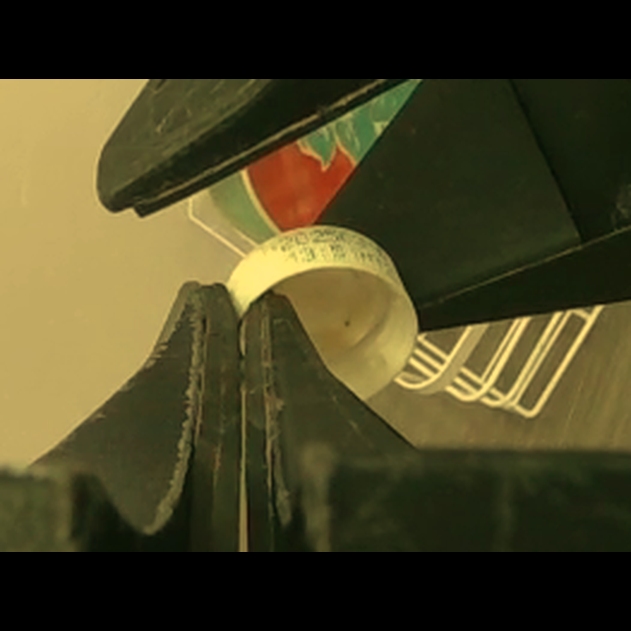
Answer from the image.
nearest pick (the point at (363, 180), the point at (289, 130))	The point at (289, 130)
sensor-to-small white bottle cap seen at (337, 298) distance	6.1 inches
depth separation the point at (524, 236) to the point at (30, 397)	21.4 inches
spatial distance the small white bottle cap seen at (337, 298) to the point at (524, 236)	1.3 inches
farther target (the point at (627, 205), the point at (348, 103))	The point at (627, 205)
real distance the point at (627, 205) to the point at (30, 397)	24.2 inches
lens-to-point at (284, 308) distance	5.7 inches
